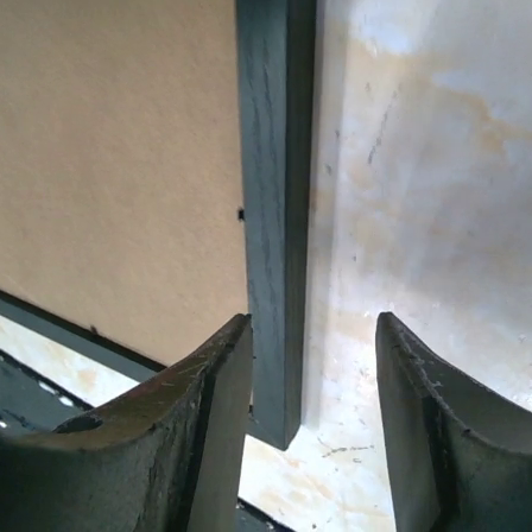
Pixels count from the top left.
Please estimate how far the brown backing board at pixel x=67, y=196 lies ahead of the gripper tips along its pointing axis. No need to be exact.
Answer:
around 7 cm
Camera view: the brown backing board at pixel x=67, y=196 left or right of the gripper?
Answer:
left
